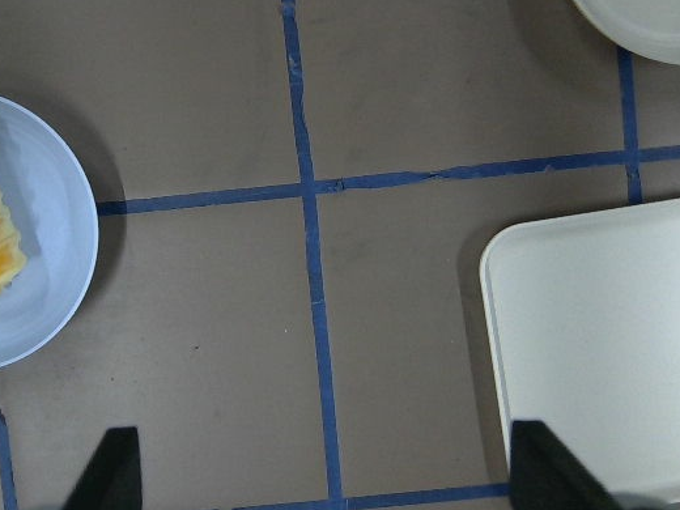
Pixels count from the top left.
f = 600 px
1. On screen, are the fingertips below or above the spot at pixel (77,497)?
above
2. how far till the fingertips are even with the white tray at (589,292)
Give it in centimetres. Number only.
28.1
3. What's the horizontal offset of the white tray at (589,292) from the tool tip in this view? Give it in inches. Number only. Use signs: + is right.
8.5
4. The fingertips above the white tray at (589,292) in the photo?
no
